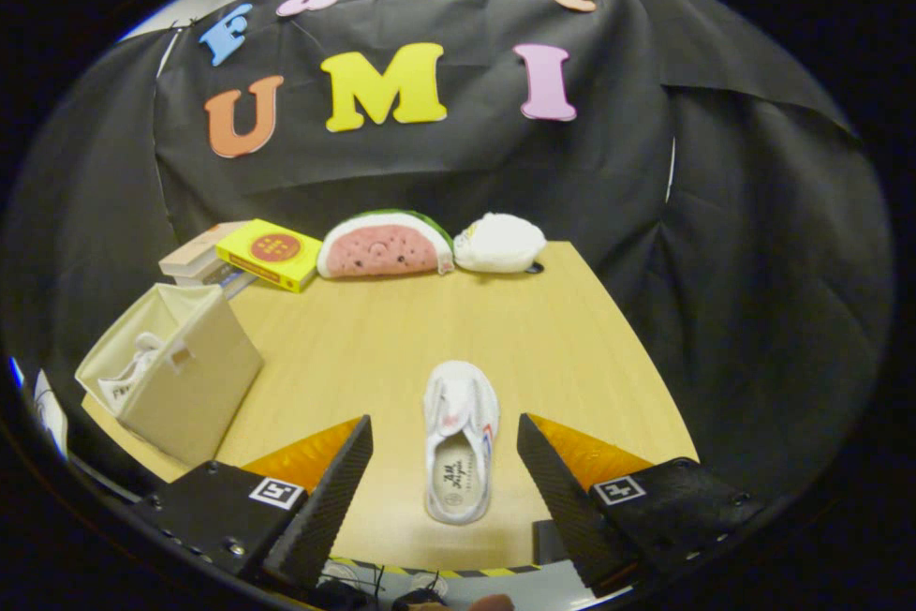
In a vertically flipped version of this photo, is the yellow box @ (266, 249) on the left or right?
left

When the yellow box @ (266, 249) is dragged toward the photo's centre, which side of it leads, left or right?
right

